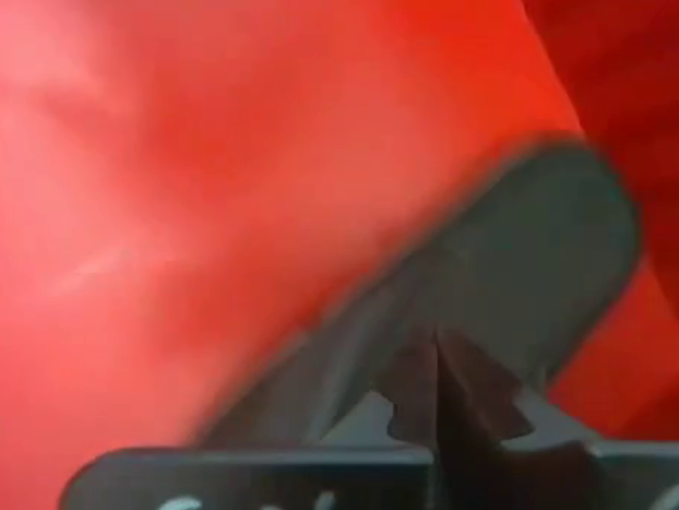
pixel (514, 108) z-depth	0.212 m.
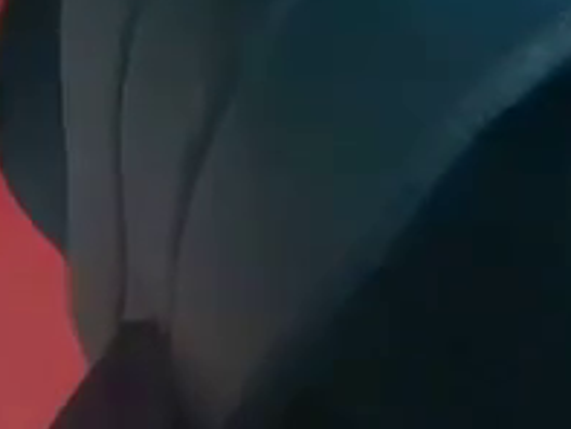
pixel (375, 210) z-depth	0.076 m.
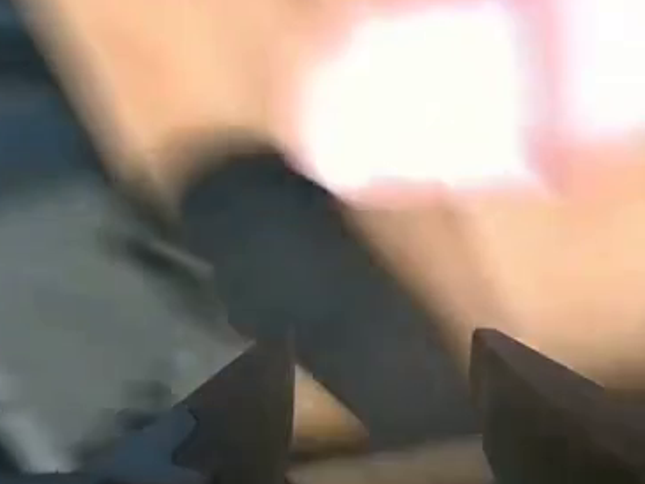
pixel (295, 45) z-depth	0.297 m.
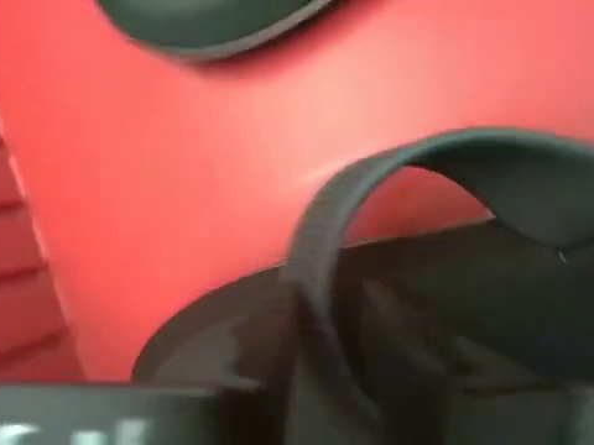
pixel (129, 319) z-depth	0.173 m.
